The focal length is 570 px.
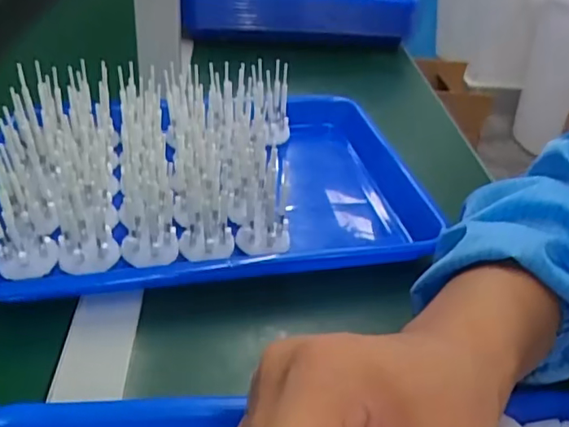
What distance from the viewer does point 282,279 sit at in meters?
0.396

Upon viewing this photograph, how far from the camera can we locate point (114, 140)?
0.493 m

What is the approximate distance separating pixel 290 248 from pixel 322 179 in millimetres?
121

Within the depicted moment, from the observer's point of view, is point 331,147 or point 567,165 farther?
point 331,147

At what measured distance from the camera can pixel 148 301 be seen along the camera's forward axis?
1.227ft

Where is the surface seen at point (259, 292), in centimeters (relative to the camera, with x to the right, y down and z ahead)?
(-1.7, 5.4, 38.7)

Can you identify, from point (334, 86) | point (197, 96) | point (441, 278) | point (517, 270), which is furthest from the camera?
point (334, 86)

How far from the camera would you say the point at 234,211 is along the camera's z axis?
1.443 feet

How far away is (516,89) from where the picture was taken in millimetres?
2172

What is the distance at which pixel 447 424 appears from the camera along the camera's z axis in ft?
0.637

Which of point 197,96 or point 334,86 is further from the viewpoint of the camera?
point 334,86

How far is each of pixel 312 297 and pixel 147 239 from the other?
120 millimetres

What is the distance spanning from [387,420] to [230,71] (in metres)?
0.391

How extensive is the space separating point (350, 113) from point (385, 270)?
0.711ft

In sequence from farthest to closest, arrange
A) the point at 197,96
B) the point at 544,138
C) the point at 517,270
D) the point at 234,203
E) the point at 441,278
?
the point at 544,138
the point at 197,96
the point at 234,203
the point at 441,278
the point at 517,270

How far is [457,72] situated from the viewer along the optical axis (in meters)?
1.561

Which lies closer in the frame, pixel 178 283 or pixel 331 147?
pixel 178 283

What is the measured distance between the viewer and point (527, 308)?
0.872 ft

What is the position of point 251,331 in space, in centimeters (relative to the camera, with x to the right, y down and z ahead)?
(-2.1, 7.5, 36.6)

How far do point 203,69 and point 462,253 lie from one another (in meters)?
0.602

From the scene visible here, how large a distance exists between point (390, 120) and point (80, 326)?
586mm

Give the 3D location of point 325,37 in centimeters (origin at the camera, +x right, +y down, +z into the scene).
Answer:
(5.6, -24.1, 77.3)

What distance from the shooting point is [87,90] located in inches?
19.02
